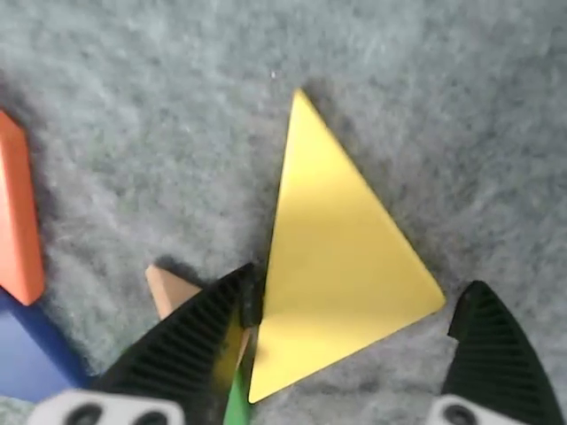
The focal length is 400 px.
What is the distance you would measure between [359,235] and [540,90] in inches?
2.10

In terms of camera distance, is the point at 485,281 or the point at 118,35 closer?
the point at 118,35

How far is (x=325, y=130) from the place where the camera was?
0.306 feet

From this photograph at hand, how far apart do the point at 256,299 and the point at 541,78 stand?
0.089m

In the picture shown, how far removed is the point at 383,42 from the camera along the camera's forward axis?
0.290ft

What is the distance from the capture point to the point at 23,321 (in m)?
0.115

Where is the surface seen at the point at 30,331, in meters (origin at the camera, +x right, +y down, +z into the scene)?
(-0.076, 0.034, 0.116)

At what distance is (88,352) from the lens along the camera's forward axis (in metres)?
0.128

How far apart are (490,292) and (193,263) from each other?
0.081 m

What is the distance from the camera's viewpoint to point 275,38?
8.9cm

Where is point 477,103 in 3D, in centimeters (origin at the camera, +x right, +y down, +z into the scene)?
(4.3, -2.6, 9.3)

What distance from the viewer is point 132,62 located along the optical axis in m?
0.092

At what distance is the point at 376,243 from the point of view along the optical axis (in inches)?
4.05

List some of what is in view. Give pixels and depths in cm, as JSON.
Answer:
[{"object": "yellow triangle", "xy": [332, 257], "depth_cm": 10.5}]

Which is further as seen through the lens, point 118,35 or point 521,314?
point 521,314

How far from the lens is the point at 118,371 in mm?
80

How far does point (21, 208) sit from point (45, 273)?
23mm
